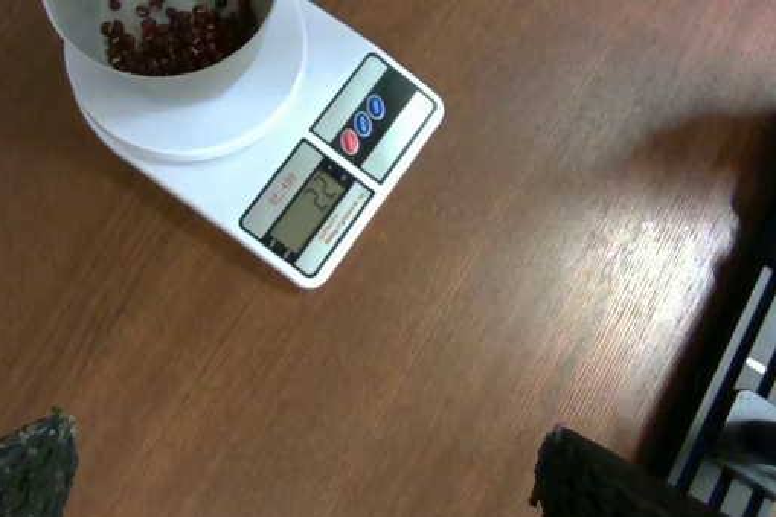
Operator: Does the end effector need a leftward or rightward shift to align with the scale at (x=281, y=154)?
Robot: left
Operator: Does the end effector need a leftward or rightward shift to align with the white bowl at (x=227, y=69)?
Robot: left
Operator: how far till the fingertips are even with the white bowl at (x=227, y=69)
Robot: 7.8 inches
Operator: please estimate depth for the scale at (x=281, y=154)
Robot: 11.8 inches
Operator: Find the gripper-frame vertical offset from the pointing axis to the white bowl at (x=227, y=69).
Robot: up: 2.2 inches
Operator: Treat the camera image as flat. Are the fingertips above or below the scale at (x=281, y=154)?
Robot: below
